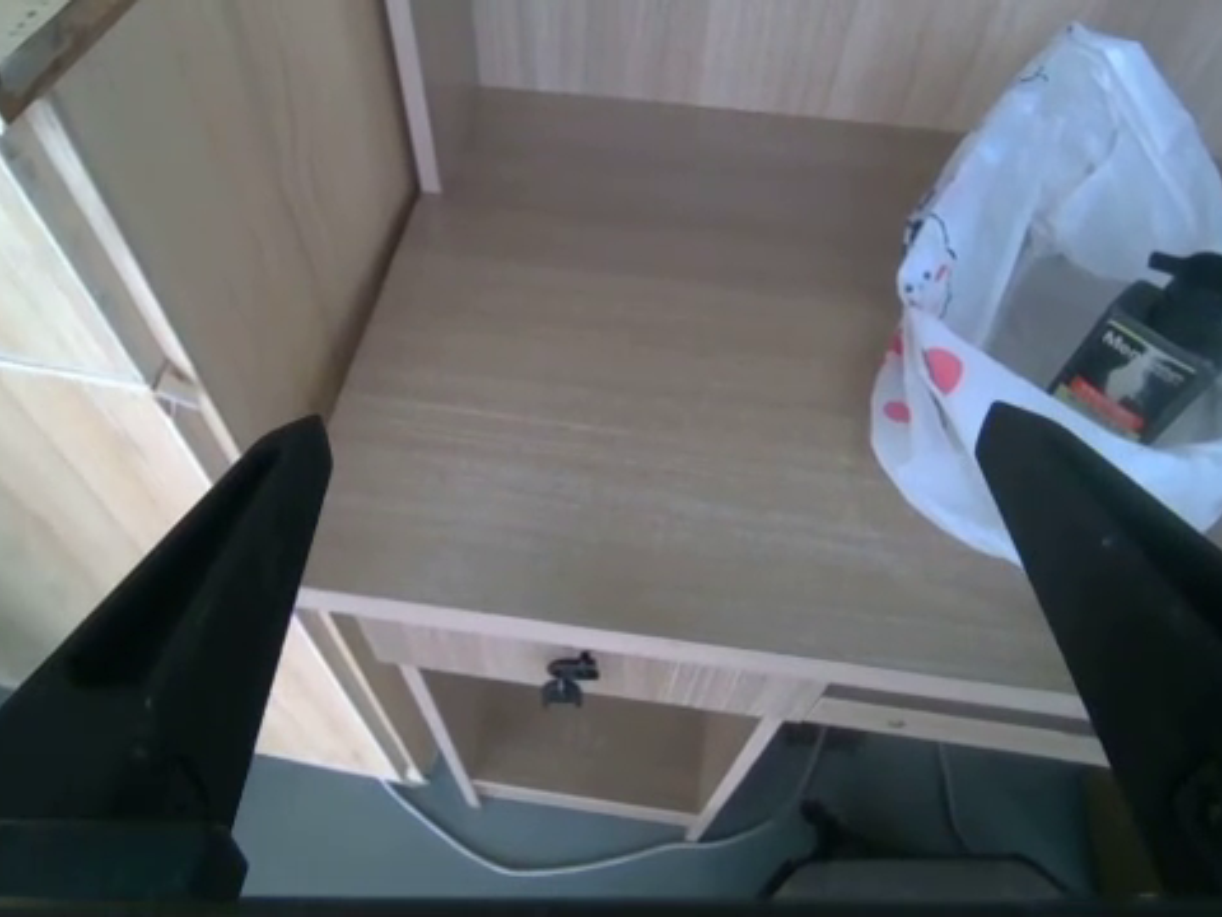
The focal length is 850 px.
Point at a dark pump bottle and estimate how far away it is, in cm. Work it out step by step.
Position in the image: (1159, 347)
Endpoints: (1113, 300), (1210, 383)
Size in pixels = √((1210 − 1113)² + (383 − 300)²) = 128 px
Physical size ≈ 6.3 cm
Depth = focal length × physical size ÷ size in pixels = 850 × 6.3 ÷ 128 = 41.8 cm
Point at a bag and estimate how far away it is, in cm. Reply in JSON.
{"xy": [1078, 187], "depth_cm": 57.8}
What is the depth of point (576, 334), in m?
0.56
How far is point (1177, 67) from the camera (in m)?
0.62
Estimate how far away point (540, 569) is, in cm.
46.1
